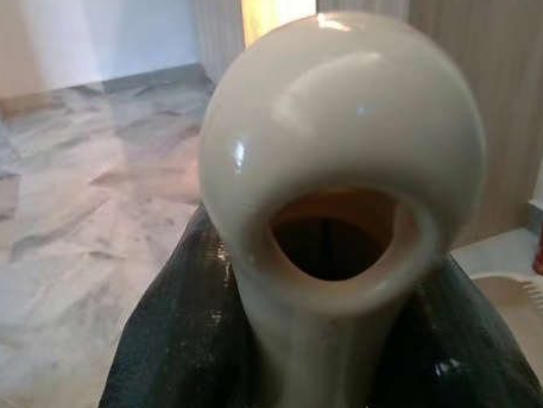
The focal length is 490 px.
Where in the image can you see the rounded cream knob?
(343, 143)

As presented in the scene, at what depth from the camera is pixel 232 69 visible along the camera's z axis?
55 mm

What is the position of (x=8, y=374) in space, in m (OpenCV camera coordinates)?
(-0.551, 0.356, 1.020)

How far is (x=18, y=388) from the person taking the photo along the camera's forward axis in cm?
99.0

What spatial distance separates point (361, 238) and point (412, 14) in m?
0.947

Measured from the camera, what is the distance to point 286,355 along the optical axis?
0.063m

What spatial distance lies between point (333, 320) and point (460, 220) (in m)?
0.019

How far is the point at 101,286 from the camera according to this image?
124.0 centimetres

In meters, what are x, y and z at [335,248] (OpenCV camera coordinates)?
(0.009, 0.006, 0.068)

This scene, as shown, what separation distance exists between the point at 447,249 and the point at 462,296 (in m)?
0.012

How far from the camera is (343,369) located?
6.5cm

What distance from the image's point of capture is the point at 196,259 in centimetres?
6.7

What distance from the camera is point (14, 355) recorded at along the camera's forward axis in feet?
3.483

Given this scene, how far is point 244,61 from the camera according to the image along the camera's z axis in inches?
2.11

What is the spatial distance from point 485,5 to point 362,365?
1.056 m
